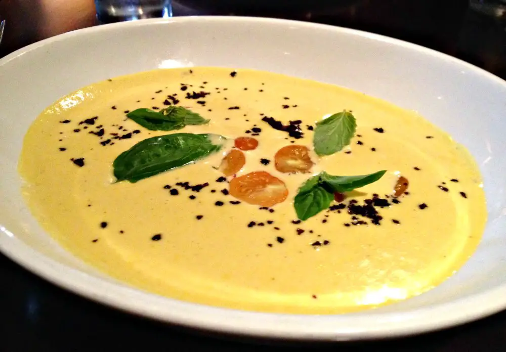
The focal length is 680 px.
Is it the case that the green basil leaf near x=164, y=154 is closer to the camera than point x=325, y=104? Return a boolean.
True

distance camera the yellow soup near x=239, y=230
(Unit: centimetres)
25.5 cm

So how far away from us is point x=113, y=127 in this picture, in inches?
12.4 in

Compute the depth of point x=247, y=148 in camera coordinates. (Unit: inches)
11.9 in

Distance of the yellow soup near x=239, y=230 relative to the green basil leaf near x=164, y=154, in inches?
2.1 in

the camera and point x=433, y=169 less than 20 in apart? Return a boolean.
True

